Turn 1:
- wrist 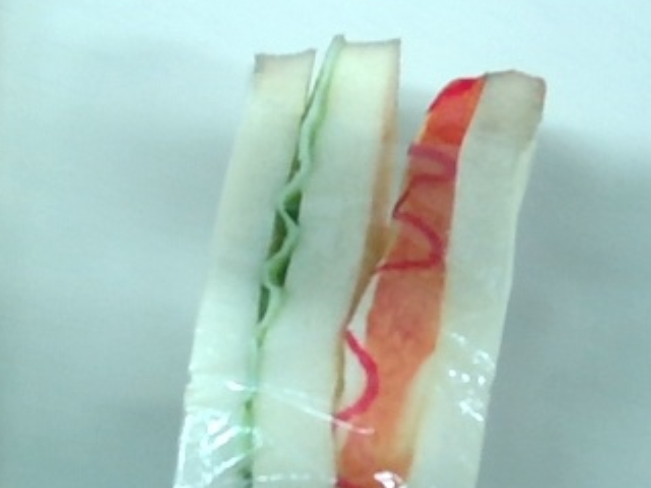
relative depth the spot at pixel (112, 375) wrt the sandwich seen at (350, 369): 133 mm.
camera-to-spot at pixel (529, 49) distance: 203 mm.
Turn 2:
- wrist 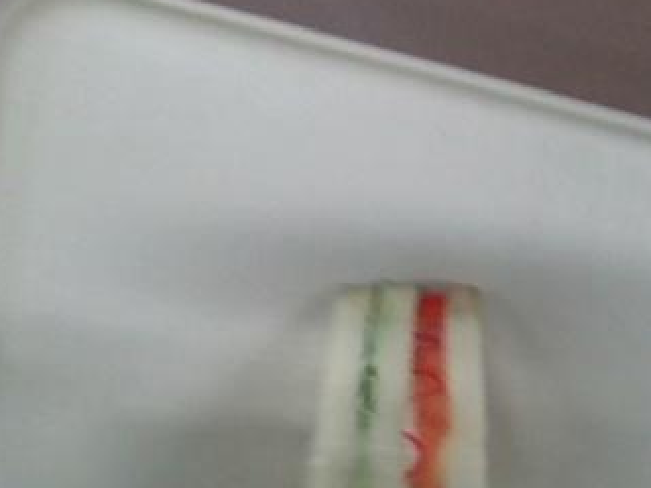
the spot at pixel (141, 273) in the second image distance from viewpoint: 276 mm.
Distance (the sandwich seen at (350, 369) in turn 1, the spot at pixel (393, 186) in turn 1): 30 mm.
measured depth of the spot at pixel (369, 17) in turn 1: 204 mm.
